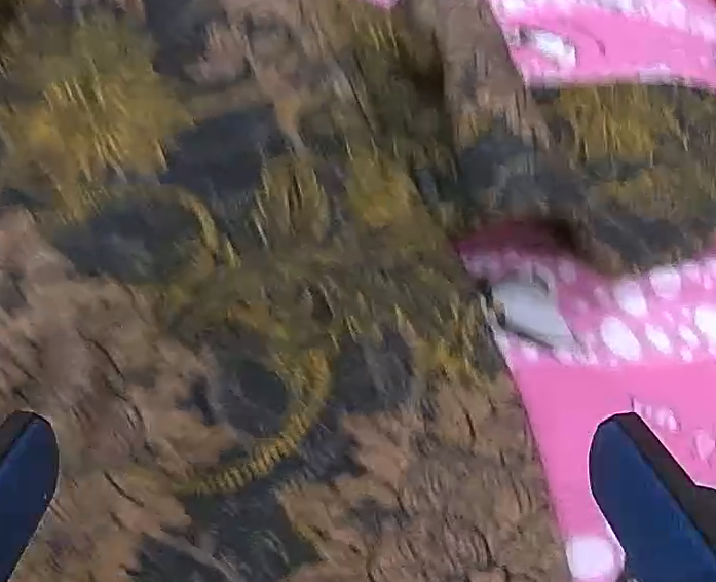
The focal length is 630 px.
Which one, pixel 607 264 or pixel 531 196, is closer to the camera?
pixel 531 196

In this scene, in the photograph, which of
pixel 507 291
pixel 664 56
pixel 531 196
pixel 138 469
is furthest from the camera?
pixel 664 56

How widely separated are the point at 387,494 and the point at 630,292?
167mm

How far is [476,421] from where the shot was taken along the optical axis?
22.2cm

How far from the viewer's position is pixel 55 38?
0.304 meters

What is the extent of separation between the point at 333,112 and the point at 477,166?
0.302 ft

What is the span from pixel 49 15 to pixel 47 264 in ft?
0.551

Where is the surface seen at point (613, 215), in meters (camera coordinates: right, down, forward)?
(0.136, -0.038, 0.314)

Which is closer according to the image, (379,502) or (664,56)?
(379,502)

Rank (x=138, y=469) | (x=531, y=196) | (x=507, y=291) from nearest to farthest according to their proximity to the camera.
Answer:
(x=138, y=469)
(x=531, y=196)
(x=507, y=291)

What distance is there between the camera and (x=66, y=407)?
0.664ft

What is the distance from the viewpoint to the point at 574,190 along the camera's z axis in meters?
0.243

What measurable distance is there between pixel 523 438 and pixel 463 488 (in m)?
0.029

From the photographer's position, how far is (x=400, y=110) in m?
0.323

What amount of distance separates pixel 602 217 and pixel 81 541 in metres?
0.280

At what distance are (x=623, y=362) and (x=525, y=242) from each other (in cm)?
7.7

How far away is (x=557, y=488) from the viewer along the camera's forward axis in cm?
21.6

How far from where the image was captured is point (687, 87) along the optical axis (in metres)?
0.369

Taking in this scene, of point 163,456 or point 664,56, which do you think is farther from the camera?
point 664,56

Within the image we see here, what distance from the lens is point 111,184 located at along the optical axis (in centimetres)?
27.0

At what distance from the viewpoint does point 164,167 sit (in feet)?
0.915

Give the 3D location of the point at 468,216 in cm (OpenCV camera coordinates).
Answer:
(4.6, -3.0, 25.8)

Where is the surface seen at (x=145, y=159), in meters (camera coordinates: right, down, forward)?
(-0.099, -0.060, 0.279)
